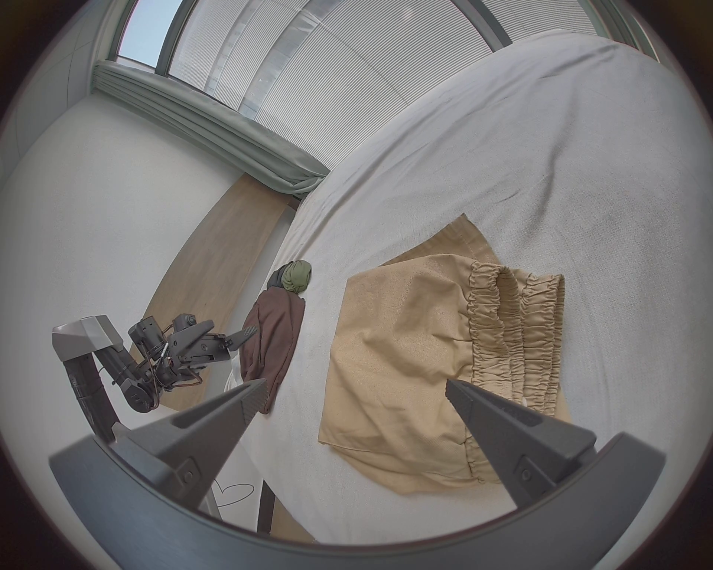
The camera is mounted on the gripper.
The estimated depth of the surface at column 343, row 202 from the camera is 59.9cm.
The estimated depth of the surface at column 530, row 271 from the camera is 13.8cm.
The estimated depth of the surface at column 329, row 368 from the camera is 24.2cm.
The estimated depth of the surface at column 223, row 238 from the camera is 93.6cm.
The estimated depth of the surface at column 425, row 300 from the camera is 17.9cm.
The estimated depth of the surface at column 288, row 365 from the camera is 40.6cm.
